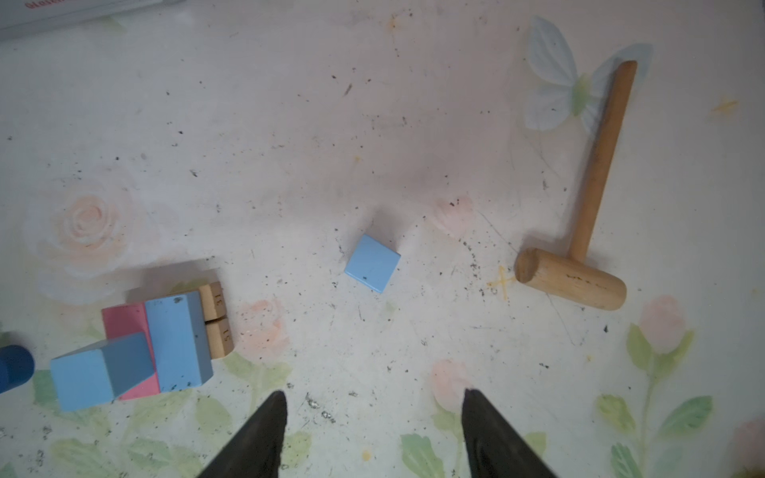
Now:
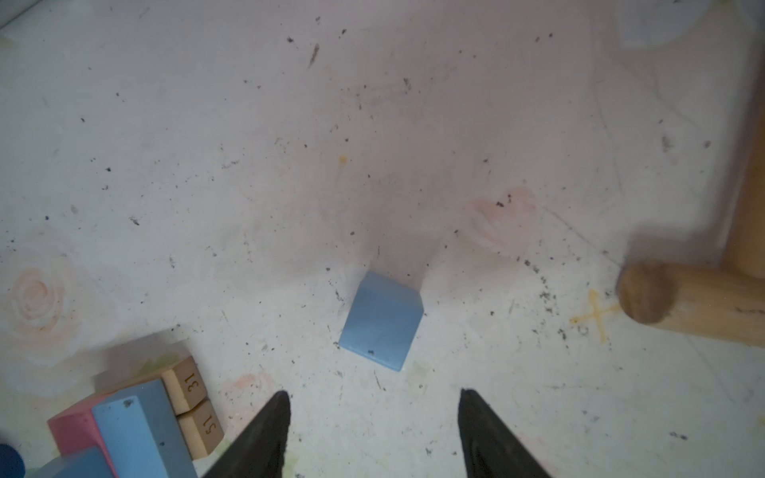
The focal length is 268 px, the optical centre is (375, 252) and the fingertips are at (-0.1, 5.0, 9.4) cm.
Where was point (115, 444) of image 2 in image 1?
[159, 332]
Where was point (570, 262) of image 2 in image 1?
[489, 246]
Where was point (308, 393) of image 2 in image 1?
[307, 319]
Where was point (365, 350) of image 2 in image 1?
[361, 276]
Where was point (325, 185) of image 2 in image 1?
[342, 173]
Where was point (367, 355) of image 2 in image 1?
[362, 280]
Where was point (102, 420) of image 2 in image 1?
[152, 311]
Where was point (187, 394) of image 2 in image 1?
[216, 307]
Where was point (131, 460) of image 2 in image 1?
[171, 345]
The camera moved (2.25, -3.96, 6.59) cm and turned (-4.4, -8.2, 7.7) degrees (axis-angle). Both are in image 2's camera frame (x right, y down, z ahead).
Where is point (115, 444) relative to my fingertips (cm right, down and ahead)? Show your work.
Same point in image 1: (159, 332)
Lens distortion: small
Without the rotation = (159, 332) rotated by (4.4, 8.2, -7.7) degrees = (229, 326)
Shift in y = 326 - 444 = -118 px
Pixels from centre = 326 - 252 = 74 px
Depth = (focal length * move down - pixels from centre * move ahead) / shift = (268 * (-3.96) - 74 * 6.59) / (-118) = (-1061.28 - 487.66) / (-118) = -1548.94 / (-118) = 13.1 cm
Right of the camera: about -12.7 cm
Down from the camera: about 8.8 cm
From the fingertips = (right, down, depth) - fingertips = (-12.7, 8.8, 13.1) - (-0.1, 5.0, 9.4) = (-12.6, 3.8, 3.7) cm
Would the fingertips close on that exact spot? no
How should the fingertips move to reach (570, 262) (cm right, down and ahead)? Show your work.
Same point in image 1: (489, 246)
Lens distortion: small
Without the rotation = (489, 246) rotated by (4.4, 8.2, -7.7) degrees = (535, 205)
Shift in y = 205 - 262 = -57 px
Pixels from centre = 205 - 252 = -47 px
Depth = (focal length * move down - pixels from centre * move ahead) / shift = (268 * (-3.96) - (-47) * 6.59) / (-57) = (-1061.28 - (-309.73)) / (-57) = -751.55 / (-57) = 13.2 cm
Right of the camera = (x - centre x) * depth / focal length = (570 - 375) * 13.2 / 268 = 9.6 cm
Down from the camera = (y - centre y) * depth / focal length = (262 - 252) * 13.2 / 268 = 0.5 cm
From the fingertips = (right, down, depth) - fingertips = (9.6, 0.5, 13.2) - (-0.1, 5.0, 9.4) = (9.7, -4.5, 3.8) cm
Would the fingertips close on that exact spot? no
